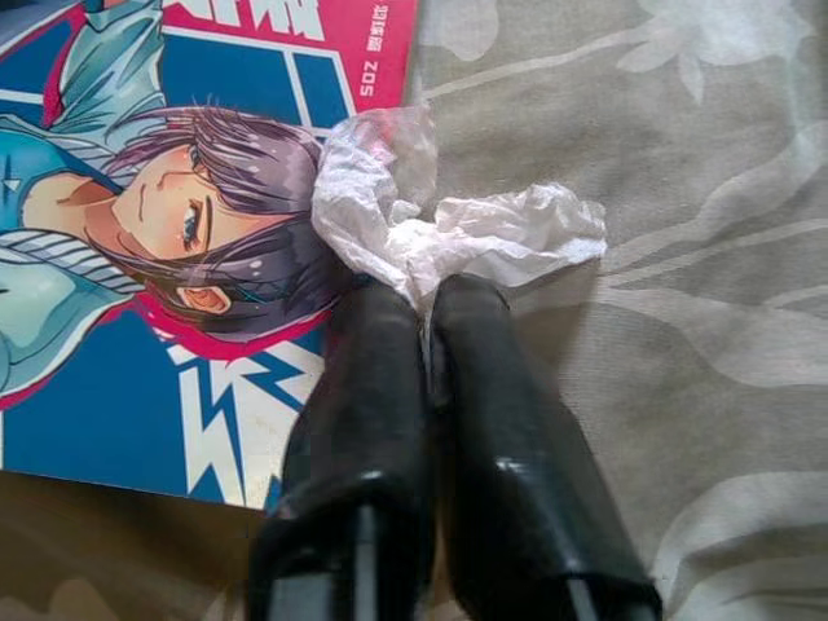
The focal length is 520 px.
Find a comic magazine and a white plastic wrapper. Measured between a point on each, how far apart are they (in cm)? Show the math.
Comic magazine: pixel (171, 283), depth ≈ 9.8 cm
White plastic wrapper: pixel (375, 214), depth ≈ 10.4 cm
Gap in the image plane ≈ 4.1 cm
Depth gap = 10.4 − 9.8 = 0.6 cm
Distance = √(gap in the image plane² + depth gap²) = √(4.1² + 0.6²) = 4.1 cm
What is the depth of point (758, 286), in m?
0.111
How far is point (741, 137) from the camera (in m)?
0.118
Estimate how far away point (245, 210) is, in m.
0.103
